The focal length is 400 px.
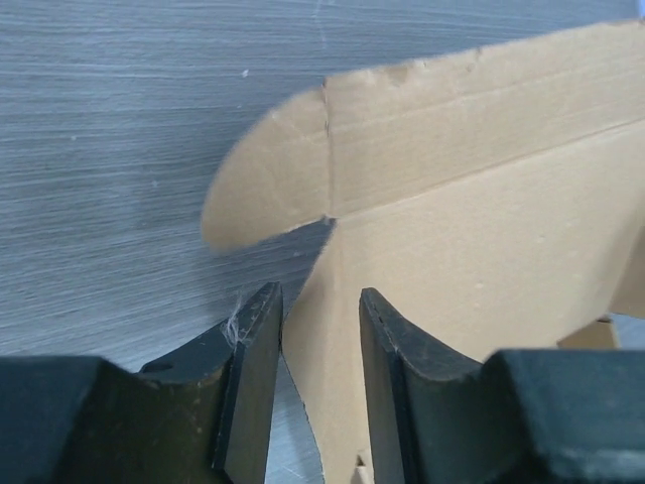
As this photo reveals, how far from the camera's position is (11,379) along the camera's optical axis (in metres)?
0.03

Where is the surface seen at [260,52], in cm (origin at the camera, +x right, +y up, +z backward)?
(-5.0, 15.2, -31.4)

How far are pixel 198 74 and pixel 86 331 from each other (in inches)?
7.69

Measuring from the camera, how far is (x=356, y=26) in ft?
1.17

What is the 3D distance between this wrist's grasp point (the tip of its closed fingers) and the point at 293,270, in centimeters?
16.7

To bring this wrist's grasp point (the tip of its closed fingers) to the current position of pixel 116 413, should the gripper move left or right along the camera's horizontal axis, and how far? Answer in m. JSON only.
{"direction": "left", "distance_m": 0.018}

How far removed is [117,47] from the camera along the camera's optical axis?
0.877ft

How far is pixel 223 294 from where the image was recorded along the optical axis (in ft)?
0.95

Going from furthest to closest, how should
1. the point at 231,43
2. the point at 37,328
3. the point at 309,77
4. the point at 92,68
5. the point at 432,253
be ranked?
the point at 309,77 → the point at 231,43 → the point at 92,68 → the point at 37,328 → the point at 432,253

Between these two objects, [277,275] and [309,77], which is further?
[309,77]

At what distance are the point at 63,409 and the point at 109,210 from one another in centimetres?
26.0

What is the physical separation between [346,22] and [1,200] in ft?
0.98

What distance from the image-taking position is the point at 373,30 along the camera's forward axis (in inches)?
14.33

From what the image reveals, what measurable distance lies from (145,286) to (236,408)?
218 millimetres

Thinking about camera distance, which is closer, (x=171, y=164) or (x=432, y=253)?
(x=432, y=253)

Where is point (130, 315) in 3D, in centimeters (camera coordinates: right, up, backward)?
(-12.9, -4.8, -26.2)

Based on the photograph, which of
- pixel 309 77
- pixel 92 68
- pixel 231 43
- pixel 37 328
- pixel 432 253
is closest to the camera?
pixel 432 253

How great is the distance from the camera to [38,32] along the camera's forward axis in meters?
0.25

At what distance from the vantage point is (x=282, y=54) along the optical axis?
0.32 metres

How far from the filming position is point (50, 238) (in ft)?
0.80

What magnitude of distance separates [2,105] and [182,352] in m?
0.25

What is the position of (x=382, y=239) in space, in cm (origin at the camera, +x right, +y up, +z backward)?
(2.9, 0.2, -19.1)

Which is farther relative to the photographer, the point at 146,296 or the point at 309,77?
the point at 309,77

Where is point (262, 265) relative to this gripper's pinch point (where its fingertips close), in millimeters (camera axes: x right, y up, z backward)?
(-44, 0, -155)

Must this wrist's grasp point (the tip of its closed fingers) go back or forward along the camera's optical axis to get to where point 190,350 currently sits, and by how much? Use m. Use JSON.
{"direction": "back", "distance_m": 0.064}

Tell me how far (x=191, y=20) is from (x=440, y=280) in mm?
258

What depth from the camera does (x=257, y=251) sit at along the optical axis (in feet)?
0.99
